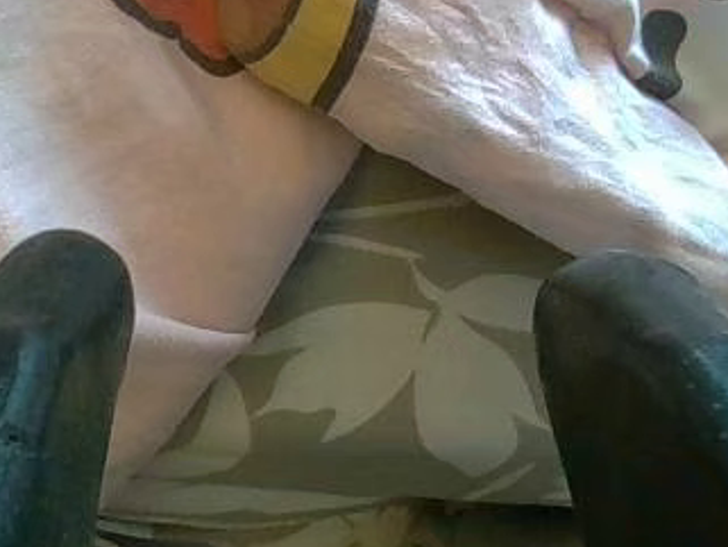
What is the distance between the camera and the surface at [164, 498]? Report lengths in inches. Approximately 10.6 inches.
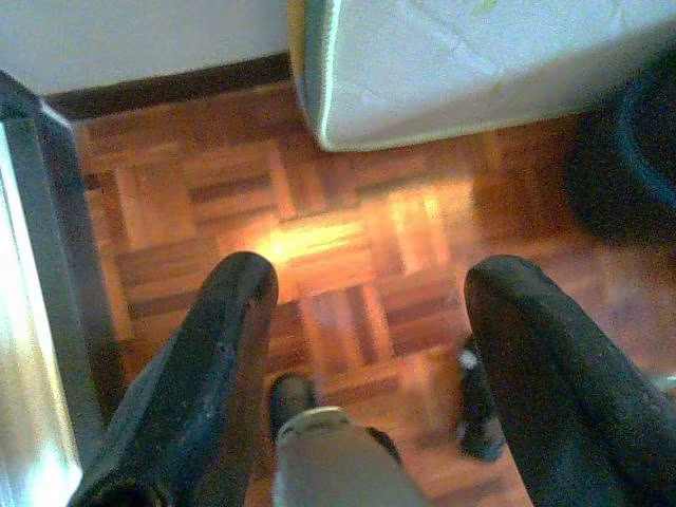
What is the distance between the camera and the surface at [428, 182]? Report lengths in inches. Approximately 26.9 inches.
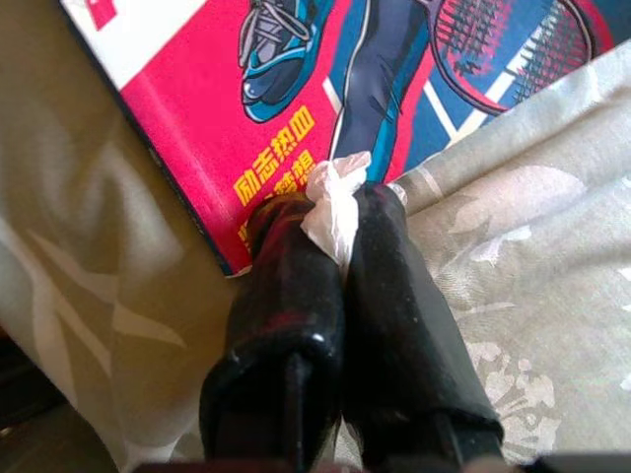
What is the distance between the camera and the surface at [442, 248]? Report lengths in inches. Approximately 3.9 inches.
